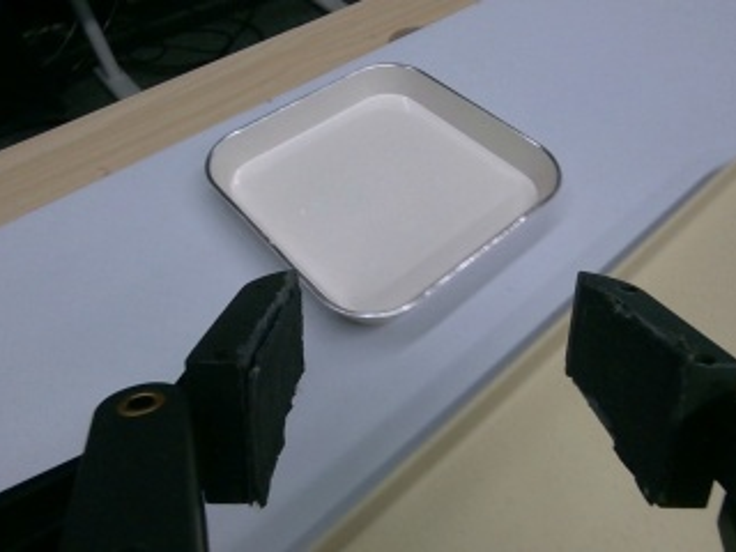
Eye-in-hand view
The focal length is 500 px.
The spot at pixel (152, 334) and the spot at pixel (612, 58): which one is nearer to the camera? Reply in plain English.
Of the spot at pixel (152, 334) and the spot at pixel (612, 58), the lower depth value goes to the spot at pixel (152, 334).

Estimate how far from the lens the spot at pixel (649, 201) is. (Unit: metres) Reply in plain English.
Measured from the camera, the spot at pixel (649, 201) is 0.277 m away.

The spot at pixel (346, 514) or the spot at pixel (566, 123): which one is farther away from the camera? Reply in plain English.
Measured from the camera, the farther of the spot at pixel (346, 514) and the spot at pixel (566, 123) is the spot at pixel (566, 123).

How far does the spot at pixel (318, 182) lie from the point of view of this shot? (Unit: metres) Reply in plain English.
From the lens, the spot at pixel (318, 182) is about 0.293 m away.

